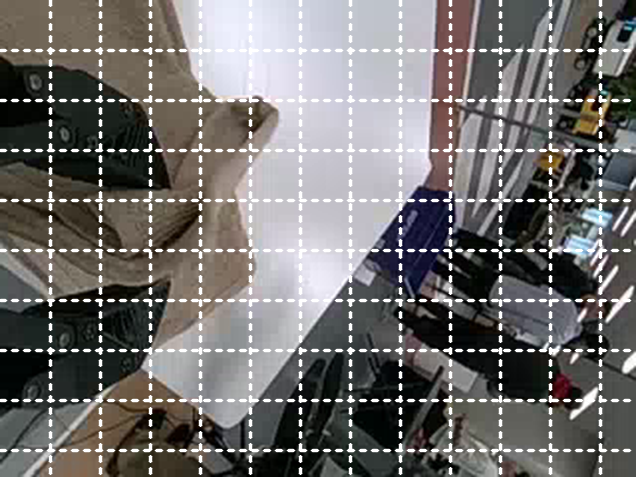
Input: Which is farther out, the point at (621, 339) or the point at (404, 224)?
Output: the point at (621, 339)
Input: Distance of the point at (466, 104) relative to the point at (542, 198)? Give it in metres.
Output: 5.23 m
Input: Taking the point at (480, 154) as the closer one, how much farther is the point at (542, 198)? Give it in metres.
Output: 3.29 m
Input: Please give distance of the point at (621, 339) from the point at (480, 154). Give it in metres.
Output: 3.80 m
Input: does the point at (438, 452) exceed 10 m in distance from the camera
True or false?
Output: false
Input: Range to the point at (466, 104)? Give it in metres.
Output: 3.48 m
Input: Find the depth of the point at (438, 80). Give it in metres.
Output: 2.99 m
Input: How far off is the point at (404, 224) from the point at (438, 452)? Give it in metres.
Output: 3.00 m
